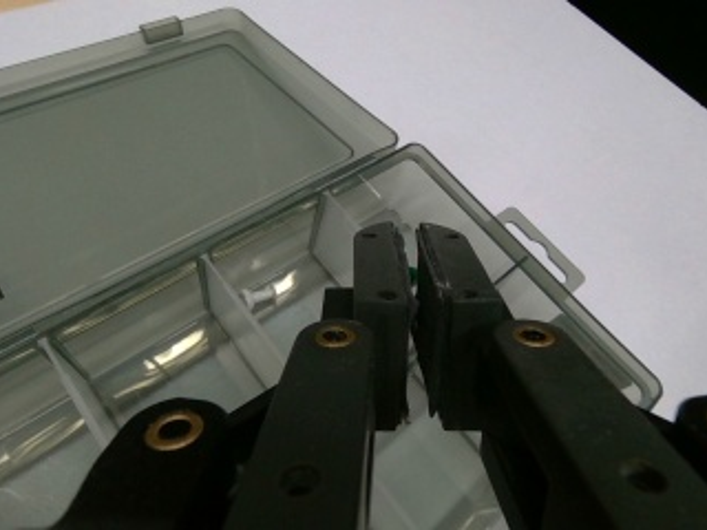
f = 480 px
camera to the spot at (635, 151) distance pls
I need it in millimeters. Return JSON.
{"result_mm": 289}
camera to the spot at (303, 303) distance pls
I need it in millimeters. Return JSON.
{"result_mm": 195}
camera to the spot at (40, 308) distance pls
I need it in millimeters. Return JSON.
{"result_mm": 158}
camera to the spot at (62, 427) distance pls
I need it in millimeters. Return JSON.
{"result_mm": 157}
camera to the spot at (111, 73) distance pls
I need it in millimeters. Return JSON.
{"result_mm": 231}
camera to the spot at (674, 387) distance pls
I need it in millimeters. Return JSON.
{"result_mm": 209}
